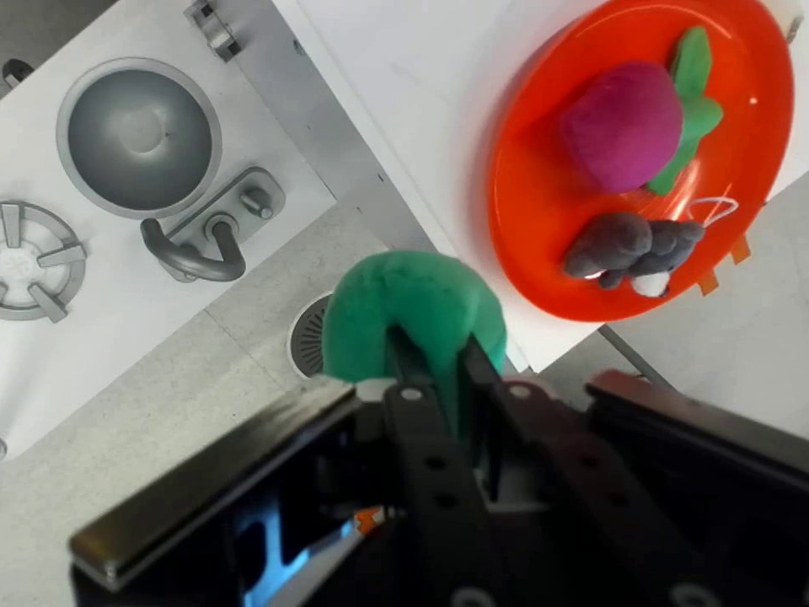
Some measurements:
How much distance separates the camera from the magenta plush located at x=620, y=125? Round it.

About 29 cm.

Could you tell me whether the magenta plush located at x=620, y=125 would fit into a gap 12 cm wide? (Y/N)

Y.

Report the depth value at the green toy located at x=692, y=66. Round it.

Its depth is about 32 cm.

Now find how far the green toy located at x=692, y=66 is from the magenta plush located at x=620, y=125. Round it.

Around 8 cm, point to point.

